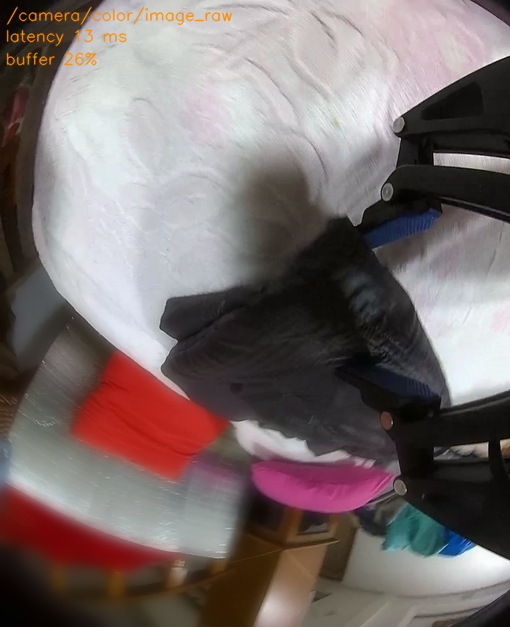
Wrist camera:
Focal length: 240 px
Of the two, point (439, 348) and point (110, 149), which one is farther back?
point (439, 348)
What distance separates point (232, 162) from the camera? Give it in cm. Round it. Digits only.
12
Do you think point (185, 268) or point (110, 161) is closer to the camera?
point (110, 161)
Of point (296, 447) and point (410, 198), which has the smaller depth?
point (410, 198)
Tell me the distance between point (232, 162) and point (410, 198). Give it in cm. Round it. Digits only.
10
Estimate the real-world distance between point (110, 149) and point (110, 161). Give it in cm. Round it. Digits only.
1
